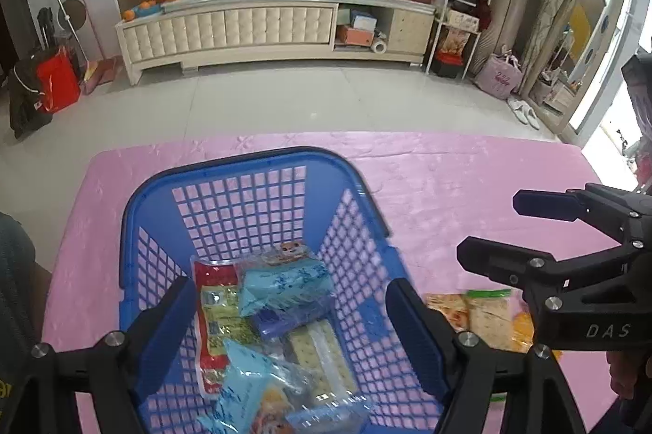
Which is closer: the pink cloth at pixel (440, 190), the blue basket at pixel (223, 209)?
The blue basket
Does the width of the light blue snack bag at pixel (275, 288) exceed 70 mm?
Nope
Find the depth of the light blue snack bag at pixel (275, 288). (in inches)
Approximately 8.8 in
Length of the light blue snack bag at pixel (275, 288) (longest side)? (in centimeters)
Approximately 7.6 cm
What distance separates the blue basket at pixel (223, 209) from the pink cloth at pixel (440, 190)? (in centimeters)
Approximately 29.6 cm
